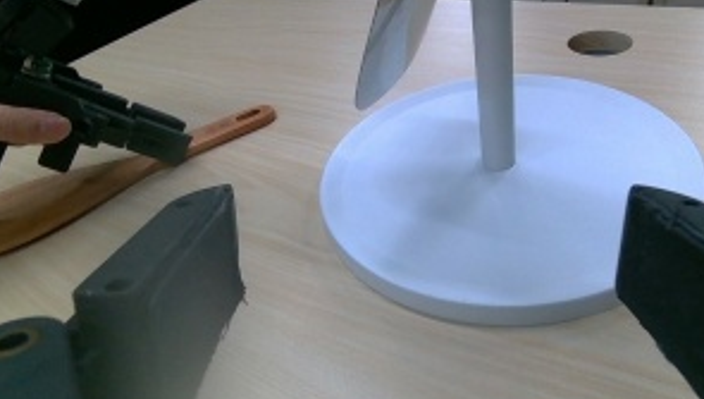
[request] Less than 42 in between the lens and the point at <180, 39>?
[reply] Yes
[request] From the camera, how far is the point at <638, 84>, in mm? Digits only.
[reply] 337
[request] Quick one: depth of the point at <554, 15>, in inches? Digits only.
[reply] 17.6
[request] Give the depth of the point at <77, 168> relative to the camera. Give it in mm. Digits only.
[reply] 389
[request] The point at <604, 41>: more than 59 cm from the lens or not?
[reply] No
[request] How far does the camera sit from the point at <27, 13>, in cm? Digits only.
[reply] 29.4
